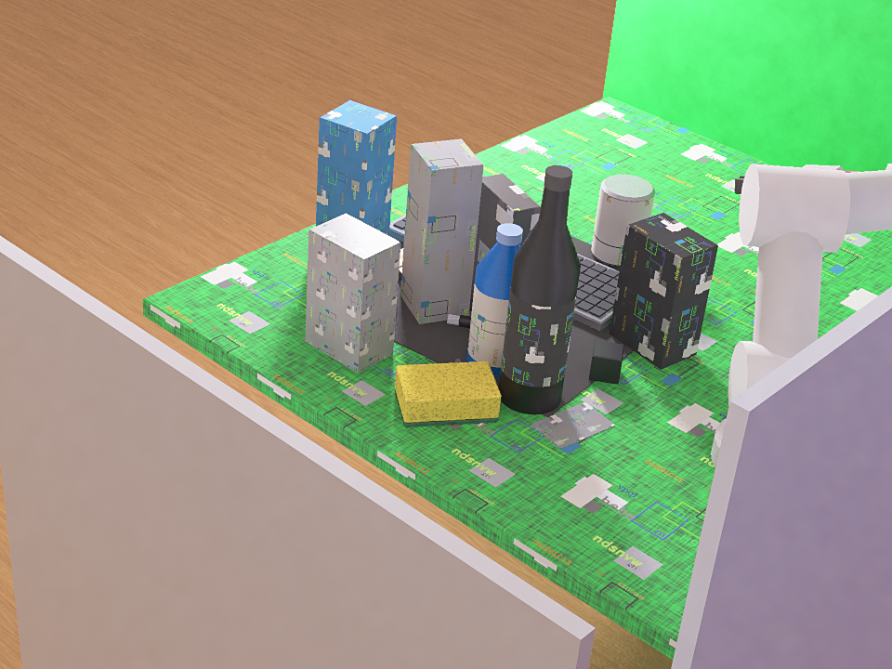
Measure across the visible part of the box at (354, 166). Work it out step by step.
Actual size ≈ 9.9 cm
Edge pixels: (318, 164), (393, 169)
Size in pixels = sqrt((393 - 318)^2 + (169 - 164)^2) = 75 px
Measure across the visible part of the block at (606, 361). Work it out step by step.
Actual size ≈ 4.6 cm
Edge pixels: (603, 381), (609, 343)
Size in pixels = sqrt((609 - 603)^2 + (381 - 343)^2) = 38 px
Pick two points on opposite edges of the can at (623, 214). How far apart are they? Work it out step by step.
Actual size ≈ 12.6 cm
Edge pixels: (616, 267), (630, 175)
Size in pixels = sqrt((630 - 616)^2 + (267 - 175)^2) = 93 px
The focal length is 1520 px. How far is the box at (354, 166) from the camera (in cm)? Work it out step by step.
Distance = focal length * actual size / size in pixels = 1520 * 9.9 / 75 = 200.6 cm
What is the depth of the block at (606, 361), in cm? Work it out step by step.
Distance = focal length * actual size / size in pixels = 1520 * 4.6 / 38 = 184.0 cm
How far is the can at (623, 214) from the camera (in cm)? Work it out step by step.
Distance = focal length * actual size / size in pixels = 1520 * 12.6 / 93 = 205.9 cm
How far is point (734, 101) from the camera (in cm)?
240.3
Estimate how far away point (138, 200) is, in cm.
367.3
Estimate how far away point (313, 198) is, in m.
3.75
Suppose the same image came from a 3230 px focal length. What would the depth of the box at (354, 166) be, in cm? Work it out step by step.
Distance = focal length * actual size / size in pixels = 3230 * 9.9 / 75 = 426.4 cm
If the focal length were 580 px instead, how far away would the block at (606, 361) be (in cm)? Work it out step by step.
Distance = focal length * actual size / size in pixels = 580 * 4.6 / 38 = 70.2 cm
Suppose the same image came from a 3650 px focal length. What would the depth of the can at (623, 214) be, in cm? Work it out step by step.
Distance = focal length * actual size / size in pixels = 3650 * 12.6 / 93 = 494.5 cm
